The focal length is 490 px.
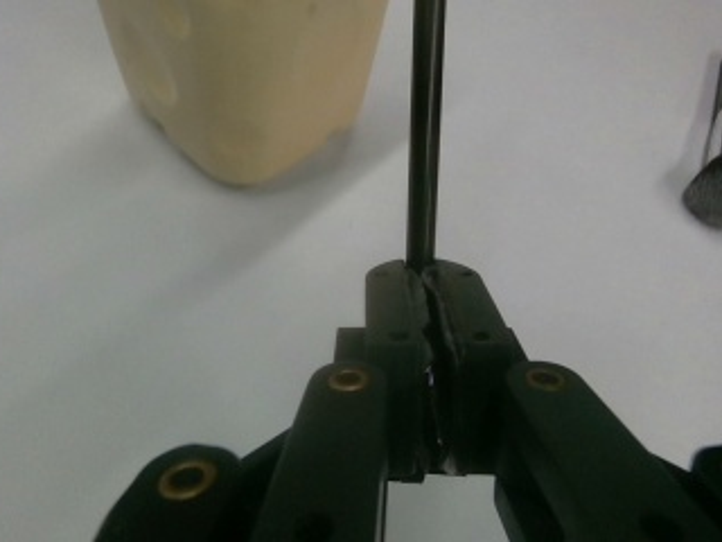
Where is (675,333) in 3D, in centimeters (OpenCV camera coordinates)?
(14.0, 2.8, 21.3)

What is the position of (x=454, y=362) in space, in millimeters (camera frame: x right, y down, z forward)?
(15, 15, 79)

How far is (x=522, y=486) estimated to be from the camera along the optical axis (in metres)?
0.069

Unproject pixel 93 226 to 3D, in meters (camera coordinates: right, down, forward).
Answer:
(-0.100, -0.017, 0.185)

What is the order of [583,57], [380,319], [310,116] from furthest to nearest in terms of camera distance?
1. [583,57]
2. [310,116]
3. [380,319]

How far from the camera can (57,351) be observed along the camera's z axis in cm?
16.3

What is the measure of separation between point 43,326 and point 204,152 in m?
0.081

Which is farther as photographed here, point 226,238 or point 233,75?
point 226,238

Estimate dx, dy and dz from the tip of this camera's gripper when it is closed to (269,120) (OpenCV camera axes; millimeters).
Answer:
(-44, -60, 59)

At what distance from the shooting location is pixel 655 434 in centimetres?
18.8

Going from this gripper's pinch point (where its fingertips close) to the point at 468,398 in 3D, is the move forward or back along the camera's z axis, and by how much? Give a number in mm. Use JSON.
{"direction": "back", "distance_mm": 34}

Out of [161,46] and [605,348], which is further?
[605,348]

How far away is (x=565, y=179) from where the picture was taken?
9.64 inches

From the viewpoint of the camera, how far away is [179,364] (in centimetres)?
16.8

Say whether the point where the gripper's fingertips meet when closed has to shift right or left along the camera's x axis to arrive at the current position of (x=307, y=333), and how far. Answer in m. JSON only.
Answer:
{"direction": "left", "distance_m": 0.032}

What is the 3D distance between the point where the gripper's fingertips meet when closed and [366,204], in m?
0.107

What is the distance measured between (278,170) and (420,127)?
0.105 metres

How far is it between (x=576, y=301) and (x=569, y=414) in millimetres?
161

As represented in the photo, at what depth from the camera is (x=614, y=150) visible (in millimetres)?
263

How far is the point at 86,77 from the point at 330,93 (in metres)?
0.115

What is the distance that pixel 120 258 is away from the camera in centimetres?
18.2

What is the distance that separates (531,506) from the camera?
6.6cm

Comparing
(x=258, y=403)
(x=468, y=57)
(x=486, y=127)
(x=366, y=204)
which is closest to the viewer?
(x=258, y=403)

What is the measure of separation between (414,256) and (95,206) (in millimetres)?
133

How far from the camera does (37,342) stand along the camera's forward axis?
0.163 meters

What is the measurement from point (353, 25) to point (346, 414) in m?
0.143

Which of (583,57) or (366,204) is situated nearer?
(366,204)
